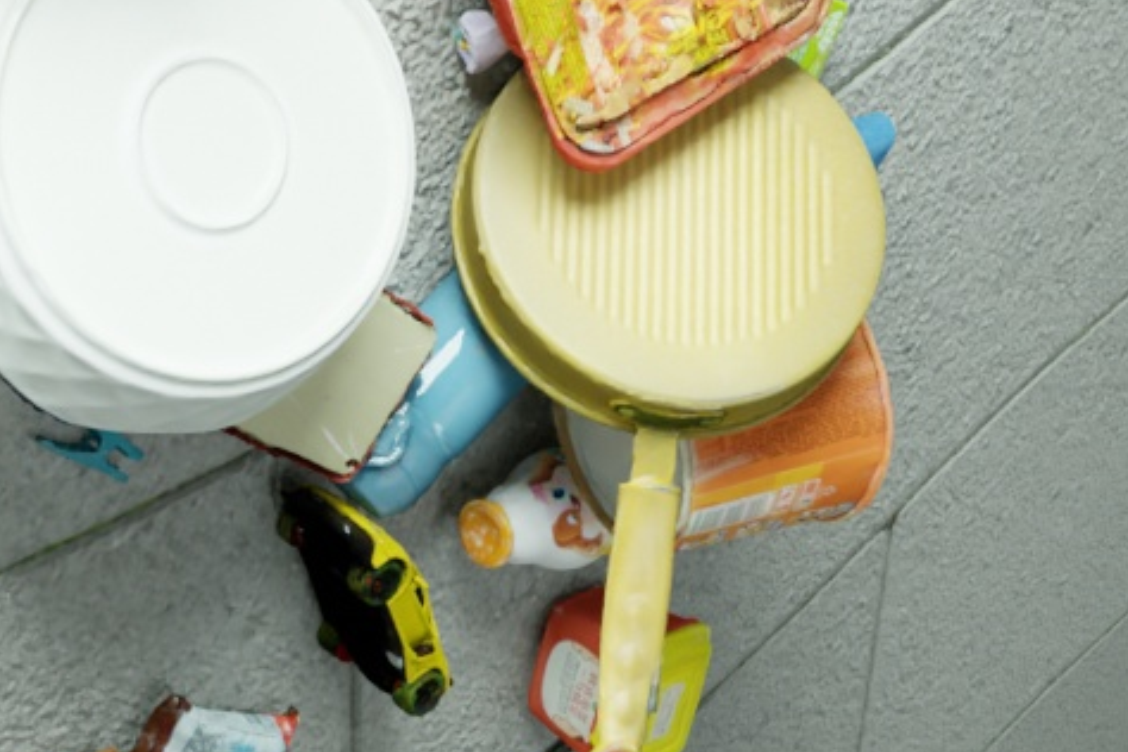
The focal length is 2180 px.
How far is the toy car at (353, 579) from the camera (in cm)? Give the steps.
Edges: (326, 481), (412, 716)
Physical span ≈ 11.8 cm
Apparent span = √((412 − 326)² + (716 − 481)²) = 250 px
Distance from the camera = focal length × physical span ÷ apparent span = 2180 × 11.8 ÷ 250 = 102.9 cm
